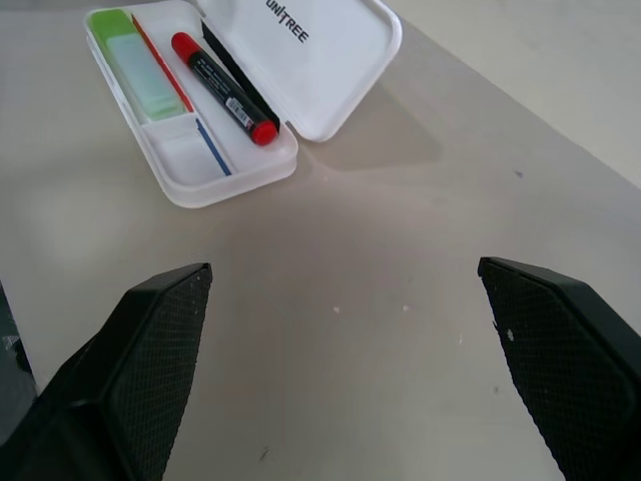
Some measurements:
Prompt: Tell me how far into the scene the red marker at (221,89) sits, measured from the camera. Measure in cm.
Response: 26.7

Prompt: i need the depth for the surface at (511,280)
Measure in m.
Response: 0.088

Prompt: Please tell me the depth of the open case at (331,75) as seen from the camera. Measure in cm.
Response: 24.1

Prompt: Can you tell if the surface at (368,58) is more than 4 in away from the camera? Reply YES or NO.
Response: YES

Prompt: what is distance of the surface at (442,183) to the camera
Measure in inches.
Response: 10.6

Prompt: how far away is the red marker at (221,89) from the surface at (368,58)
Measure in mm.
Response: 104

